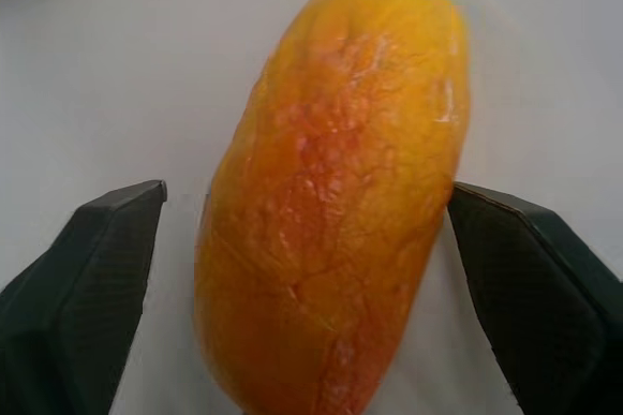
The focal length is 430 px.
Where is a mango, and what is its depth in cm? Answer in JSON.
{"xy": [334, 192], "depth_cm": 6.9}
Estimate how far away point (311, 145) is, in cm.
7.3
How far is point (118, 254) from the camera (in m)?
0.072
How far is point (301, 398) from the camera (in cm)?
6.9
